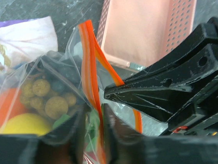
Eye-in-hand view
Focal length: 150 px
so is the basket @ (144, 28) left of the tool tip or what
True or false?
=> False
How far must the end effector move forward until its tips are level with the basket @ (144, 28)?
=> 29.5 cm
